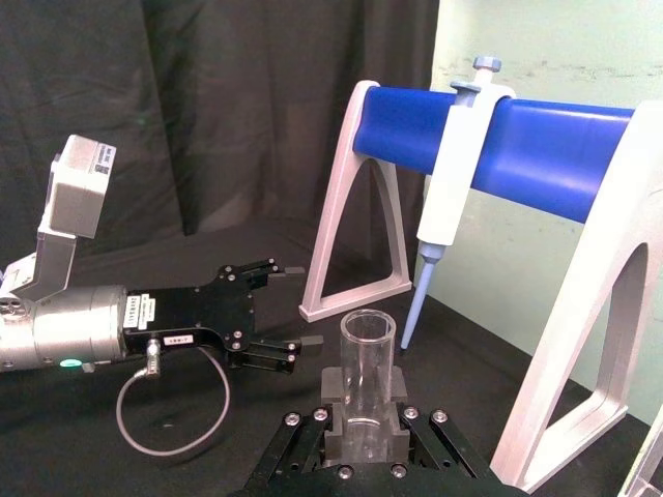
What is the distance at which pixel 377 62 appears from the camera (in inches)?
29.20

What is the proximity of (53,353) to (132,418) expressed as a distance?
0.117m

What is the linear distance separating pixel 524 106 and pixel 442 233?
0.344 feet

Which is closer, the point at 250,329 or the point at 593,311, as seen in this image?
the point at 593,311

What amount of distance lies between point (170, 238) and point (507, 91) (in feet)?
1.997

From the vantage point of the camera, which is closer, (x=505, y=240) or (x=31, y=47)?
(x=31, y=47)

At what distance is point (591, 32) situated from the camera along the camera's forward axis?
1.896ft

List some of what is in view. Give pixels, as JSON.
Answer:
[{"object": "test tube", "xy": [368, 367]}]

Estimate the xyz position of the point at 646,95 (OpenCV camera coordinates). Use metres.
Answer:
(0.424, -0.206, 0.542)

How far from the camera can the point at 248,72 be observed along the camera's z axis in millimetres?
681

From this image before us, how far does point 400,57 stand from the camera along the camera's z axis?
2.435 ft

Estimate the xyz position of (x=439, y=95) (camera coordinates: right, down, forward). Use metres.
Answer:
(0.092, -0.130, 0.343)

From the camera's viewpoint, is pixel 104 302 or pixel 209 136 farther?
pixel 209 136

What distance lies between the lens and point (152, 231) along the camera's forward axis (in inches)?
27.82

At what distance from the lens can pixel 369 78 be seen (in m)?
0.749

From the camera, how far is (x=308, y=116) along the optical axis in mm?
755

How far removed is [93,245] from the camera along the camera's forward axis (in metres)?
0.662

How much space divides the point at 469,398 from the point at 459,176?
22.5cm
